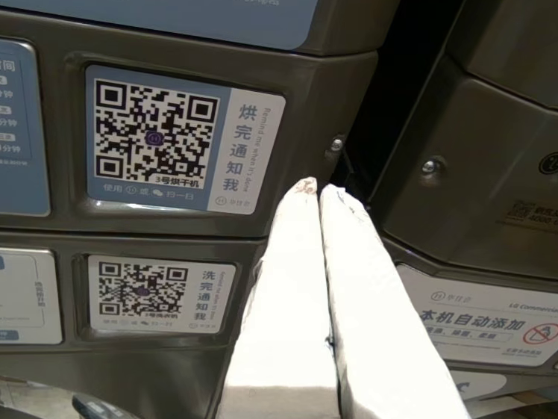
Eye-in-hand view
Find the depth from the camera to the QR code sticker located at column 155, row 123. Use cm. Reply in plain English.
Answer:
Measured from the camera, the QR code sticker located at column 155, row 123 is 25.7 centimeters away.
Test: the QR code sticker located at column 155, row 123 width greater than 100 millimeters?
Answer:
No.
